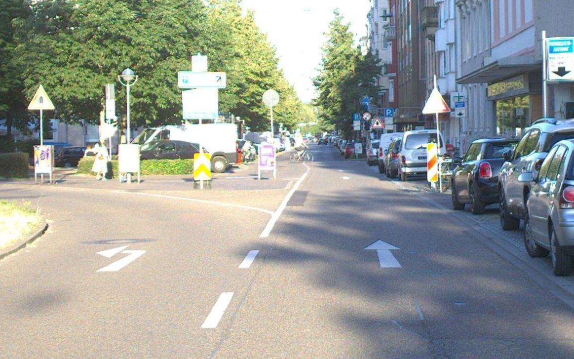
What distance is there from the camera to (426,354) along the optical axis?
40.4 feet

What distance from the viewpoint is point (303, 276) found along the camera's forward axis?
18980 mm

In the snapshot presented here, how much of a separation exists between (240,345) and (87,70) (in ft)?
194

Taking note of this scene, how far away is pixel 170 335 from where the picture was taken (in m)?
13.5

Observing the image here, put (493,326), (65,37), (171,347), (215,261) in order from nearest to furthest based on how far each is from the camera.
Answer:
(171,347), (493,326), (215,261), (65,37)

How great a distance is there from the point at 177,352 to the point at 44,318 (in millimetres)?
3153

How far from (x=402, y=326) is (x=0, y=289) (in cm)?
572

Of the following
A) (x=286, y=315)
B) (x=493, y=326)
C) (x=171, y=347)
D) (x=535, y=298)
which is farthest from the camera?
(x=535, y=298)

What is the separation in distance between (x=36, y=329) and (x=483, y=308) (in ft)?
13.3

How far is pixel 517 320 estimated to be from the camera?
14.3 metres

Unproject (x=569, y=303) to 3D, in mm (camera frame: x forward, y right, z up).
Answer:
(15766, 2646, -1159)

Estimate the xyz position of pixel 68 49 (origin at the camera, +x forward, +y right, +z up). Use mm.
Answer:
(70133, -9005, 5339)

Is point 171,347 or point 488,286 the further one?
point 488,286

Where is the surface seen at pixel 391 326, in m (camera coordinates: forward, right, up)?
(14.10, 0.87, -1.22)

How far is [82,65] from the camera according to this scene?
71.4 meters

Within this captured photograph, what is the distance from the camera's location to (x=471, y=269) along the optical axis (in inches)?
778

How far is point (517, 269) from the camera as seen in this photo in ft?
64.1

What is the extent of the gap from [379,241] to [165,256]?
387 centimetres

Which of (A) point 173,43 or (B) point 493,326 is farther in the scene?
(A) point 173,43

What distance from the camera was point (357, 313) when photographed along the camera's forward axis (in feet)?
50.0

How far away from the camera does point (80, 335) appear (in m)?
13.5

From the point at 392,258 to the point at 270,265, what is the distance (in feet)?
5.65
